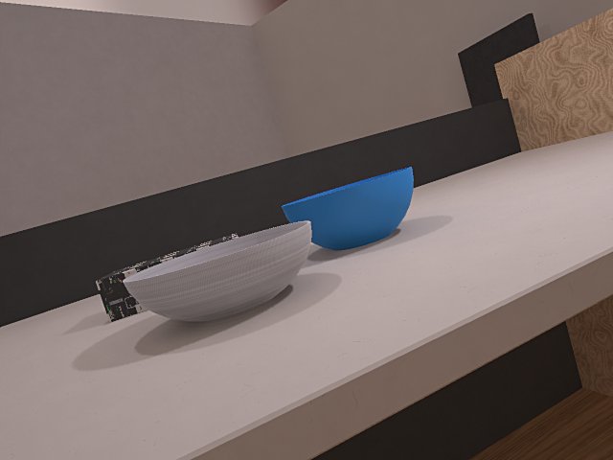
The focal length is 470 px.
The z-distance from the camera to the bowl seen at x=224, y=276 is 39.6 cm.
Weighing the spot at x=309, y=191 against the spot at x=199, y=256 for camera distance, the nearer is the spot at x=199, y=256.
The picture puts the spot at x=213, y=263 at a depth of 39.1 cm.
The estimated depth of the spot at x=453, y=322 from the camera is 26.6 cm.
